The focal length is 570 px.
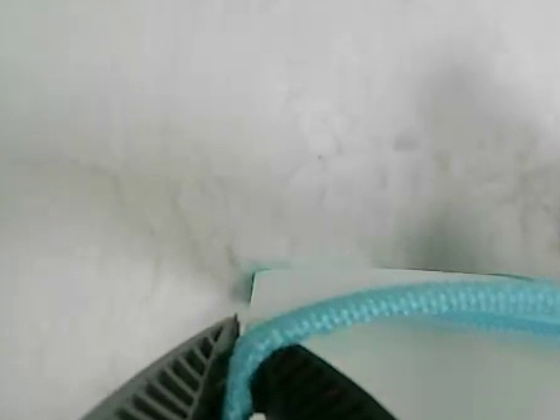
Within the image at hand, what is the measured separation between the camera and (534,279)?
11.85 inches

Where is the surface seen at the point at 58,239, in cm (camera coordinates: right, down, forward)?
(-11.4, 1.5, 29.2)

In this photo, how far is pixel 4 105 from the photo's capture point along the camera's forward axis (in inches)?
11.88

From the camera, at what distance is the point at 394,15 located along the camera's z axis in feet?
1.025

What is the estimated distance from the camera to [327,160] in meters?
0.301

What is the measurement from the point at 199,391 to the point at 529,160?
254 millimetres

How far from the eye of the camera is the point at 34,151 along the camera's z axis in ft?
0.978

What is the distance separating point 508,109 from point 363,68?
8.0 cm

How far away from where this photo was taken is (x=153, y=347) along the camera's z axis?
0.933 feet

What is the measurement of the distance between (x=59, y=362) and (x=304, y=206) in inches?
5.77

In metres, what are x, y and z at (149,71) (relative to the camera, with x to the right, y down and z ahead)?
(-0.070, -0.074, 0.305)

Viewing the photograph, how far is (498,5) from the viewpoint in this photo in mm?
315

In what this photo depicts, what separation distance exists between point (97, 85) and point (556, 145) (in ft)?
0.809

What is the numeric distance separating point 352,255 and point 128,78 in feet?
0.497

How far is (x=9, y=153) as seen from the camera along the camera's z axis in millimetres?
298

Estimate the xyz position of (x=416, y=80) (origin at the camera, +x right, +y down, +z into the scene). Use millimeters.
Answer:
(73, -70, 308)

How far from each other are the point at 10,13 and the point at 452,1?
24.0cm

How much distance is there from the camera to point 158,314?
28.8 centimetres
